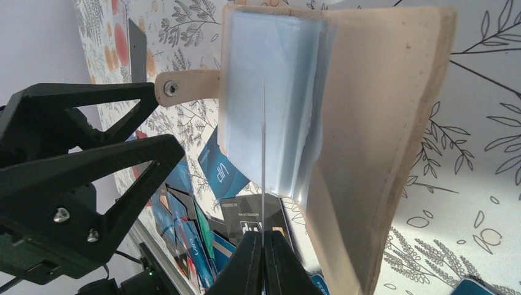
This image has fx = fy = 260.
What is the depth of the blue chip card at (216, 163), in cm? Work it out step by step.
Physical size ~ 5.3 cm
Edges: (205, 145), (235, 195)
Size in the image = sqrt((235 - 205)**2 + (195 - 145)**2) = 58 px
Depth = focal length * physical size / size in the image = 260 * 5.3 / 58 = 23.8 cm
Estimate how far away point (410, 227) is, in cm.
11.3
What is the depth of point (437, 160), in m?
0.10
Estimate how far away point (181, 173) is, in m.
0.30
